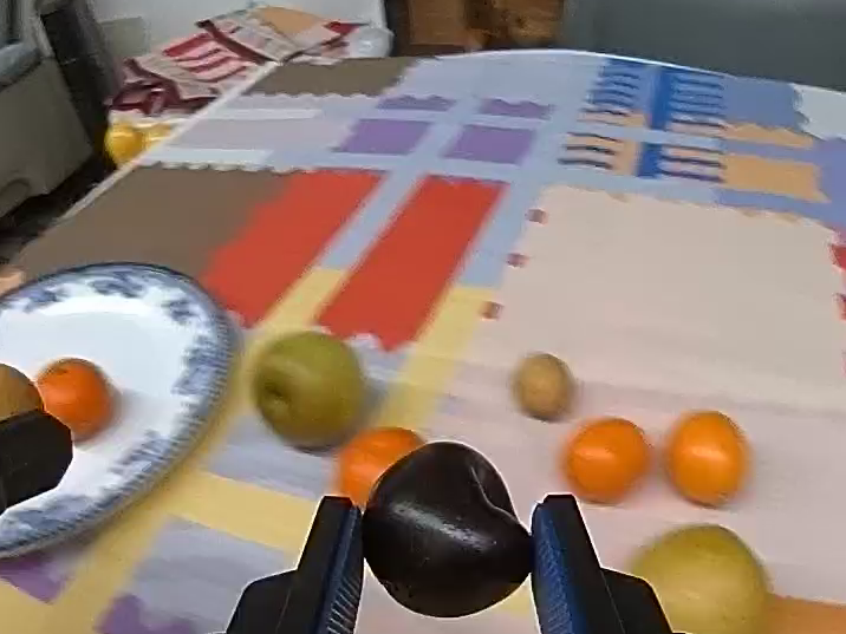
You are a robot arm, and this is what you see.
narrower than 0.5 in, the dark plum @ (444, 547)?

No.

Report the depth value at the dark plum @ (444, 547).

0.112 m.

